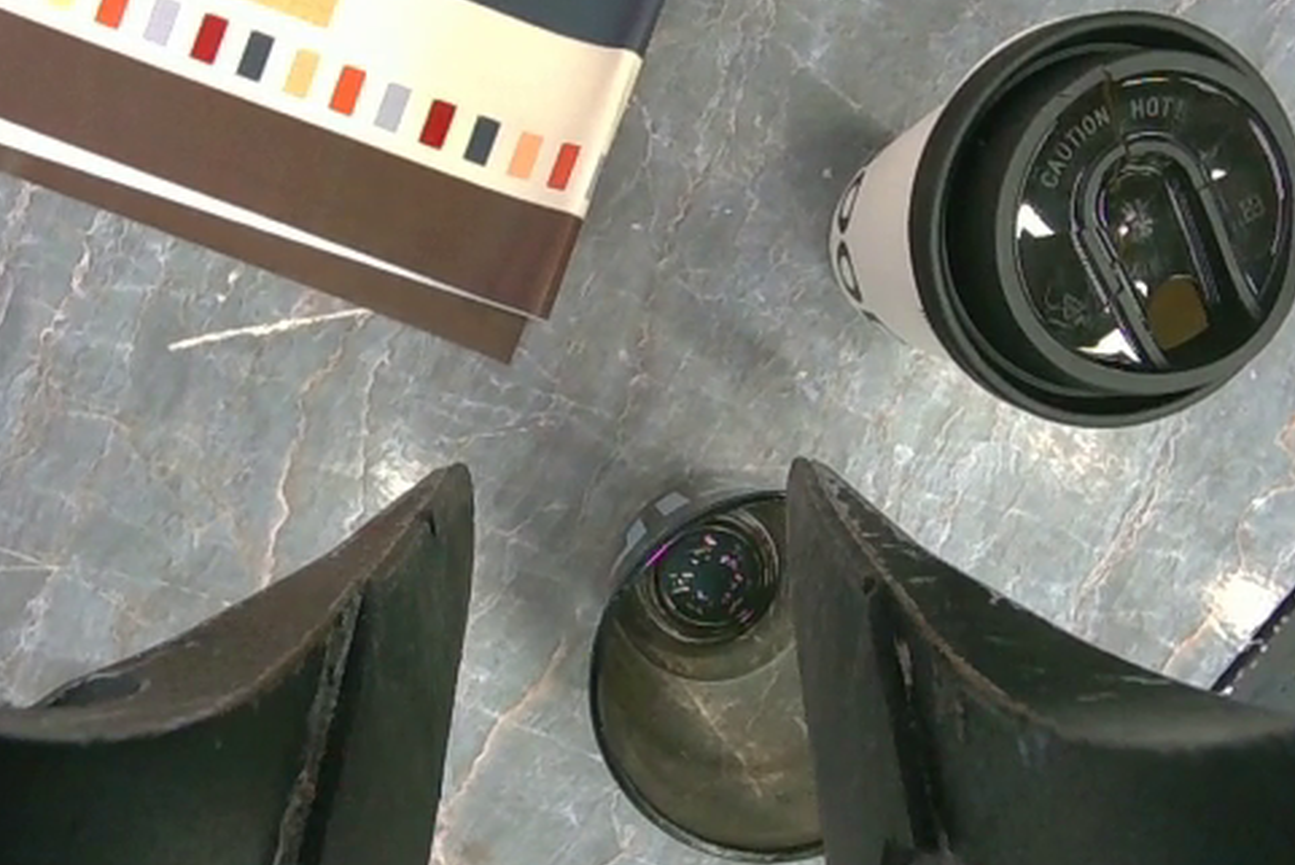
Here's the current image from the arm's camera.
The true width of the black-lidded cup seen at [1083, 230] is 0.08 m.
